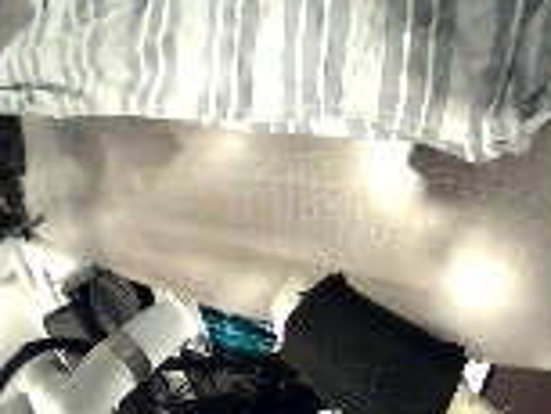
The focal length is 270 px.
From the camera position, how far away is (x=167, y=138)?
253 millimetres

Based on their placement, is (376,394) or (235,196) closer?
(376,394)

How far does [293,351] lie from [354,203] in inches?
4.45

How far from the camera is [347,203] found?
0.182 meters

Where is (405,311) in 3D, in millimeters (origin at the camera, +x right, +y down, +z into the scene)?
(98, 76, 179)

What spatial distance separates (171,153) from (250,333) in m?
0.323

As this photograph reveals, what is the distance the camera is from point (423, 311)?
171 mm

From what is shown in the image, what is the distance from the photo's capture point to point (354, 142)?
0.168 meters

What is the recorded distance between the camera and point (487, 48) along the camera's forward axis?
0.334 feet

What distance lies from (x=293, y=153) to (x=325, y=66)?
0.064 meters

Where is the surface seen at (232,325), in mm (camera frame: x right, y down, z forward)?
(-80, 206, 448)

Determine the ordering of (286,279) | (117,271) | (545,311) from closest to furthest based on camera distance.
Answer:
(545,311), (286,279), (117,271)

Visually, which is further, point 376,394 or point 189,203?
point 189,203

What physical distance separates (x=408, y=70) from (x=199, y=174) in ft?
0.602

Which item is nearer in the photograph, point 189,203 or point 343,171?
point 343,171

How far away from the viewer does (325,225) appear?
195mm

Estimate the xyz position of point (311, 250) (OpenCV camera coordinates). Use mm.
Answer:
(28, 33, 208)

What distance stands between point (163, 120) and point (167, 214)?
0.097 meters

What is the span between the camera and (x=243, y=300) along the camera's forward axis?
0.882 ft

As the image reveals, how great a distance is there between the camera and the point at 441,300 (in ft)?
0.532

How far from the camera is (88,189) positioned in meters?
0.370

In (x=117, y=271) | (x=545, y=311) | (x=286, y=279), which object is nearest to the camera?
(x=545, y=311)

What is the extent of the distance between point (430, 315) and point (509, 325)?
61 millimetres
